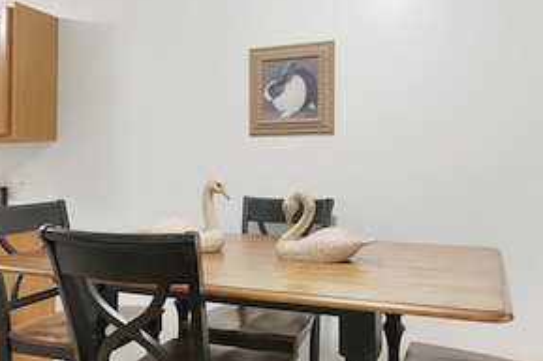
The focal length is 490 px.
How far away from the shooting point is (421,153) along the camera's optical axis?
7.57ft

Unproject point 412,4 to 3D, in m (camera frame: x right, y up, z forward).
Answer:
(0.68, 0.84, 2.32)

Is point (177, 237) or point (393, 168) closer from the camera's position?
point (177, 237)

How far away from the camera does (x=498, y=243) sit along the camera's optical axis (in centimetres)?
217

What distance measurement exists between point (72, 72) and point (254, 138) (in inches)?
53.6

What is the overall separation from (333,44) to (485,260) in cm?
137

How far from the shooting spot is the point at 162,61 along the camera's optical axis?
2.91 m

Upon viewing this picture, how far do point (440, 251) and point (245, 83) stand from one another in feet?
4.72

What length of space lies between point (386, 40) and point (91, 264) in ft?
5.81

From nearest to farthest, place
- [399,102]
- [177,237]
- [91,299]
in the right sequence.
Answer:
[177,237] → [91,299] → [399,102]

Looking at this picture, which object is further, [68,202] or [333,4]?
[68,202]

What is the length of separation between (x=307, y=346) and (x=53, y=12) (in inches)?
104

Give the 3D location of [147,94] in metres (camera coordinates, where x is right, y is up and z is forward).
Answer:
(-0.73, 0.51, 2.95)

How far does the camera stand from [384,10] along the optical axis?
2374 millimetres

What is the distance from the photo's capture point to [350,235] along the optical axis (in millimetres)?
1521

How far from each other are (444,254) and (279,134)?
3.92ft

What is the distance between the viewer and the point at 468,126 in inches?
87.3

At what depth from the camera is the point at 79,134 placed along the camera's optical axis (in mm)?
3152

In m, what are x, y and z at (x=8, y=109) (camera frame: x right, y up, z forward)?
(-1.56, 0.42, 2.97)

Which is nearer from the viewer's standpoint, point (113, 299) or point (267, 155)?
point (113, 299)

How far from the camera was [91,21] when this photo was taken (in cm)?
312

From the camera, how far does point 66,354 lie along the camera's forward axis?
1.81m

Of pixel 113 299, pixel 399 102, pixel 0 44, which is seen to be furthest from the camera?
pixel 0 44
